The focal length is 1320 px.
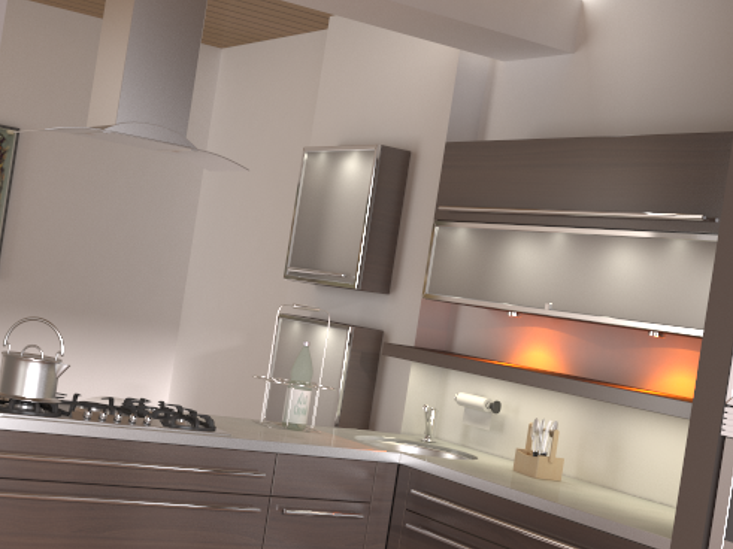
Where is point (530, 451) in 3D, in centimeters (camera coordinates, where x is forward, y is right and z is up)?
(465, 56, -61)

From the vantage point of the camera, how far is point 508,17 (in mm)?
4825

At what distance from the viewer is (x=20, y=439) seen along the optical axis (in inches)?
151

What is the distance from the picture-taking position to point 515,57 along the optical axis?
522 cm

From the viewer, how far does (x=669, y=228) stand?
4063mm

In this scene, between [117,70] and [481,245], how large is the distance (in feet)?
4.81

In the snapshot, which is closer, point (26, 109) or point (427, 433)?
point (427, 433)

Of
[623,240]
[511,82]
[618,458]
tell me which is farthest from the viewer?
[511,82]

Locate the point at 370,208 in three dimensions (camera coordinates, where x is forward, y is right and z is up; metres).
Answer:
(5.42, 0.02, 0.27)

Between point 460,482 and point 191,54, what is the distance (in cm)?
163

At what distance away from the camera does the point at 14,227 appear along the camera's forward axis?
6.85 metres

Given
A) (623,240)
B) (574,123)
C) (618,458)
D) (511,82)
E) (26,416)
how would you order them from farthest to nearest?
1. (511,82)
2. (574,123)
3. (618,458)
4. (623,240)
5. (26,416)

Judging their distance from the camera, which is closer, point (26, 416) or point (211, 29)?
point (26, 416)

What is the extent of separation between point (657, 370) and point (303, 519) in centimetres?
126

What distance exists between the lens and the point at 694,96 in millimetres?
4484

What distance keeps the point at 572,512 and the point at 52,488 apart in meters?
1.53

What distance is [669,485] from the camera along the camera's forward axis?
434 cm

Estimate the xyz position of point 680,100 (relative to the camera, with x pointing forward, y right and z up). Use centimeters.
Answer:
(453, 104, 58)

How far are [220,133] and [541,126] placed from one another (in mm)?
2681

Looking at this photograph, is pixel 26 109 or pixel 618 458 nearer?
pixel 618 458

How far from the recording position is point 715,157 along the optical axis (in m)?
3.95

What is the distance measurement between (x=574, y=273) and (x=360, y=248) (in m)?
1.26
